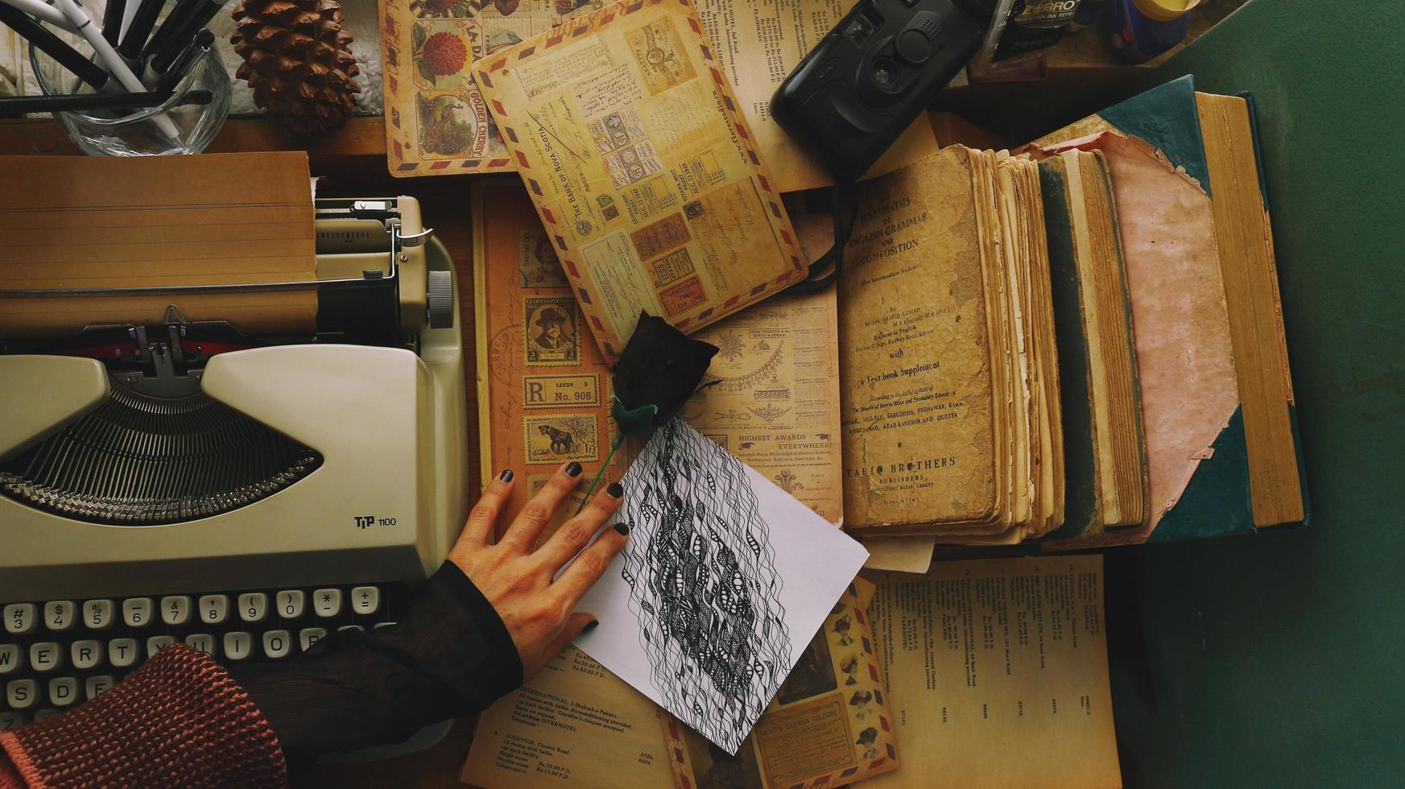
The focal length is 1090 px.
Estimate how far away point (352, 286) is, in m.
0.498
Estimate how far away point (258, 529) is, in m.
0.487
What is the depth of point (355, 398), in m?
0.497
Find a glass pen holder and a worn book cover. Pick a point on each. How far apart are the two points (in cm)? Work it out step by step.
Glass pen holder: at (141, 120), depth ≈ 50.8 cm
Worn book cover: at (1199, 317), depth ≈ 55.2 cm
Difference in the image plane ≈ 52.3 cm
Depth difference = 55.2 - 50.8 = 4.4 cm
Distance = sqrt(difference in the image plane^2 + depth difference^2) = sqrt(52.3^2 + 4.4^2) = 52.5 cm
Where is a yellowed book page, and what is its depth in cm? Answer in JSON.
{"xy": [915, 351], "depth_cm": 57.2}
